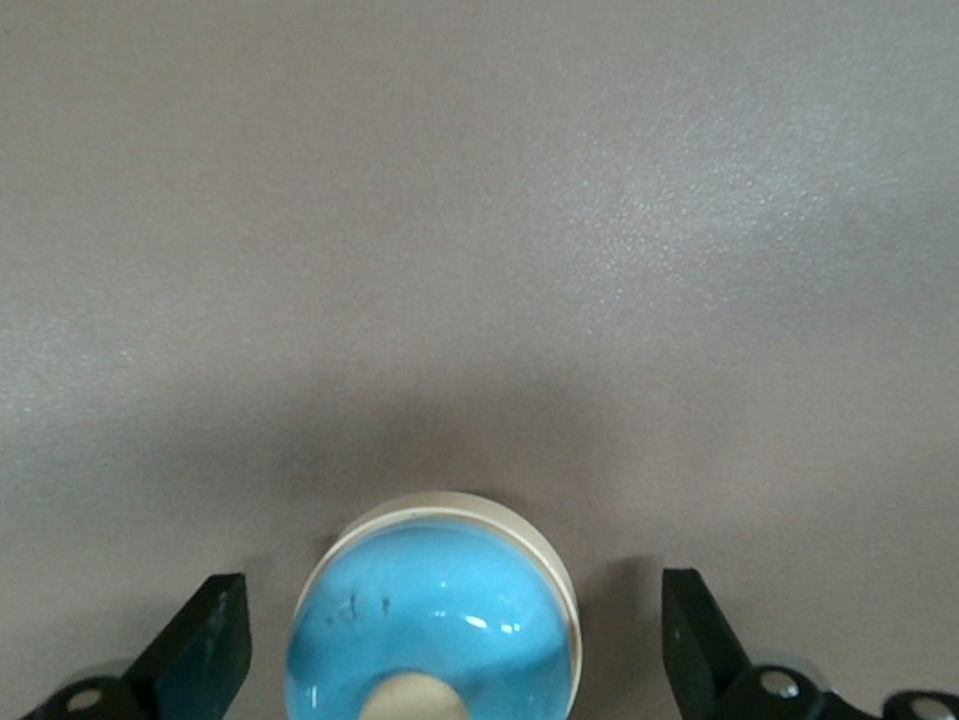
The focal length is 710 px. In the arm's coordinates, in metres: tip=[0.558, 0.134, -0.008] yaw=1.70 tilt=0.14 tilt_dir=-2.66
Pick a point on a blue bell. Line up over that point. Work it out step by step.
Blue bell: at (435, 653)
Going straight down, the gripper lands at: (455, 584)
Gap right in the picture ≈ 0.000 m
Gap up in the picture ≈ 0.000 m
Picture right, in the arm's axes = (cos(yaw), sin(yaw)) = (cos(1.70), sin(1.70)) = (-0.129, 0.992)
Picture up, in the arm's axes = (-sin(yaw), cos(yaw)) = (-0.992, -0.129)
Move = gap right * picture right + gap up * picture up = 0.000 * (-0.129, 0.992) + 0.000 * (-0.992, -0.129) = (0.000, 0.000) m
Goal = tip + move = (0.558, 0.134) + (0.000, 0.000) = (0.558, 0.134) m
Length of the move = sqrt(0.000^2 + 0.000^2) = 0.000 m
Lined up before the move (within 0.02 m)? 0.000 < 0.02, so yes
